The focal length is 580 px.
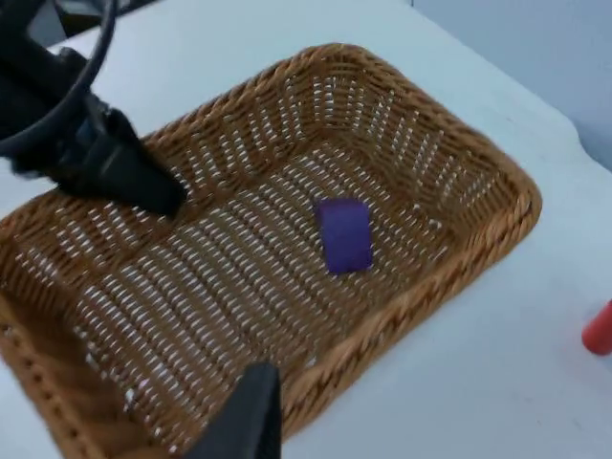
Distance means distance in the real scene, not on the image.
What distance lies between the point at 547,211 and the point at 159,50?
0.511m

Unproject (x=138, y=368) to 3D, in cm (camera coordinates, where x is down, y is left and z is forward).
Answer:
(10.0, 13.6, 47.8)

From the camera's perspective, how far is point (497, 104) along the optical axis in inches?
27.86

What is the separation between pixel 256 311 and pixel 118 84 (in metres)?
0.379

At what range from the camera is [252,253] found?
54.0 cm

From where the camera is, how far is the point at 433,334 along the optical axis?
53.1 cm

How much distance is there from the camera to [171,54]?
0.752 meters

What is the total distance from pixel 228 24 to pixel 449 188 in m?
0.440

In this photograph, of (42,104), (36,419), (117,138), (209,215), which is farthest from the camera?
(209,215)

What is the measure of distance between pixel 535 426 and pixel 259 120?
354 millimetres

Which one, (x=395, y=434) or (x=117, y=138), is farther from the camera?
(x=395, y=434)

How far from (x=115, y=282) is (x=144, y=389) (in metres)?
0.107

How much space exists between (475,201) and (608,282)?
188 millimetres

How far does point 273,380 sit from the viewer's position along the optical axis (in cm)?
10.8

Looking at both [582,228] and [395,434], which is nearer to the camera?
[395,434]

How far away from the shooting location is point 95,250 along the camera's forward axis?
497mm

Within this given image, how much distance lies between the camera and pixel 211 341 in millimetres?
492

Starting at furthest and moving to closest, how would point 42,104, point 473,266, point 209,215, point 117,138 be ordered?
1. point 209,215
2. point 473,266
3. point 117,138
4. point 42,104

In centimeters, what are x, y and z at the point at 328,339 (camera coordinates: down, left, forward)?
(7.9, -2.0, 48.9)

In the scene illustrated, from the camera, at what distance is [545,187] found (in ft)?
2.080

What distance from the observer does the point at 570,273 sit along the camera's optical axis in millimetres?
572

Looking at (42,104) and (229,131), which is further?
(229,131)

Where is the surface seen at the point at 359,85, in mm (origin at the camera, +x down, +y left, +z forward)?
(-150, -50, 545)
